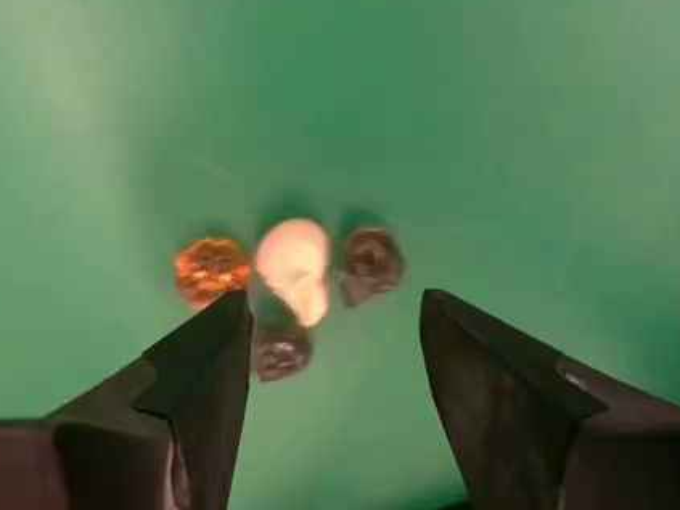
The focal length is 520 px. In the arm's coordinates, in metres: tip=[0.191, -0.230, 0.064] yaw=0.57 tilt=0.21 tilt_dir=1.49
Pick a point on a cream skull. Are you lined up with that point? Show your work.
Cream skull: pixel (294, 267)
Spot straight below the gripper: (321, 293)
Gap right in the picture ~ -0.006 m
Gap up in the picture ~ 0.006 m
Picture right, in the arm's axes = (cos(yaw), sin(yaw)) = (cos(0.57), sin(0.57)) = (0.842, 0.540)
Picture up, in the arm's axes = (-sin(yaw), cos(yaw)) = (-0.540, 0.842)
Move = gap right * picture right + gap up * picture up = -0.006 * (0.842, 0.540) + 0.006 * (-0.540, 0.842) = (-0.008, 0.002) m
New position = tip + move = (0.191, -0.230) + (-0.008, 0.002) = (0.183, -0.228) m
Length of the move = sqrt((-0.008)**2 + 0.002**2) = 0.008 m
Lined up (within 0.02 m)? 0.008 < 0.02, so yes
